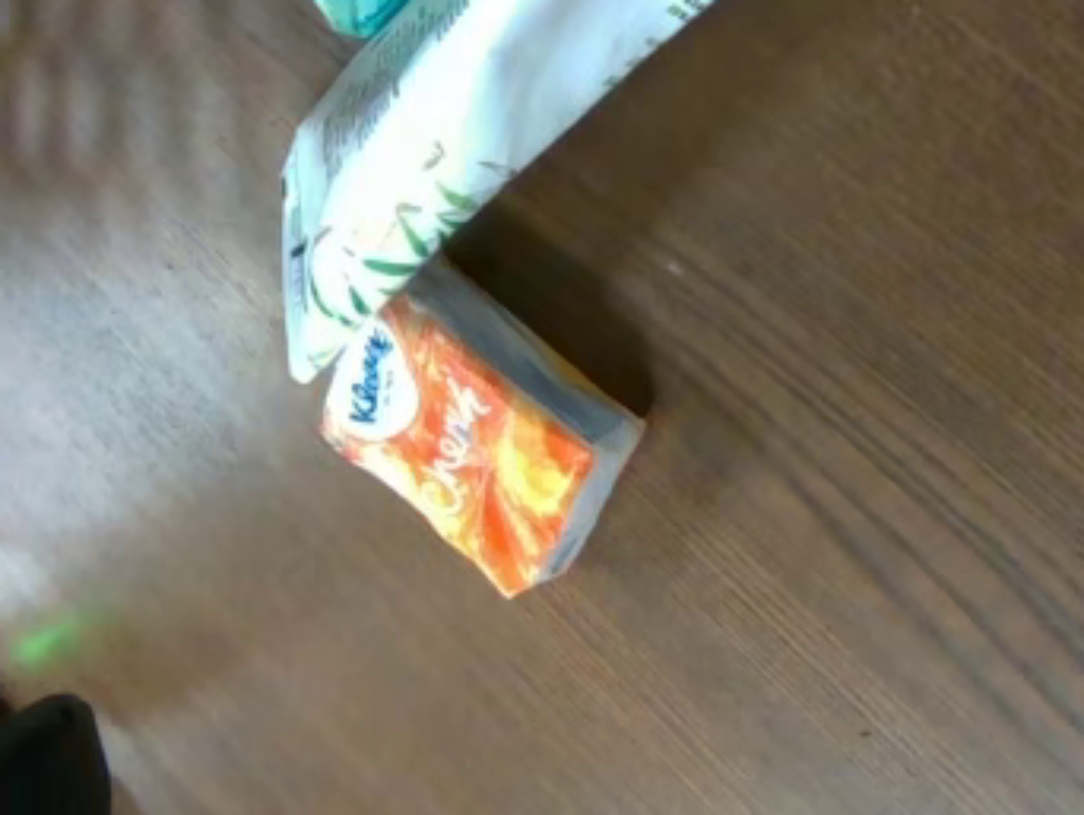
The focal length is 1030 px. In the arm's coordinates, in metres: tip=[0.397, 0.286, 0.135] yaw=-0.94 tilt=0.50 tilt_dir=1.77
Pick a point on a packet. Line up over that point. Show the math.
Packet: pixel (467, 417)
Where the gripper would land: (907, 411)
Error right in the picture: about -0.093 m
Error up in the picture: about -0.007 m
Picture right, in the arm's axes = (cos(yaw), sin(yaw)) = (cos(-0.94), sin(-0.94)) = (0.590, -0.808)
Picture up, in the arm's axes = (-sin(yaw), cos(yaw)) = (0.808, 0.590)
Move = error right * picture right + error up * picture up = -0.093 * (0.590, -0.808) + (-0.007) * (0.808, 0.590) = (-0.061, 0.071) m
Target = tip + move = (0.397, 0.286) + (-0.061, 0.071) = (0.336, 0.357) m
Length of the move = sqrt((-0.061)^2 + 0.071^2) = 0.094 m
Already lined up (within 0.02 m)? 0.094 >= 0.02, so no
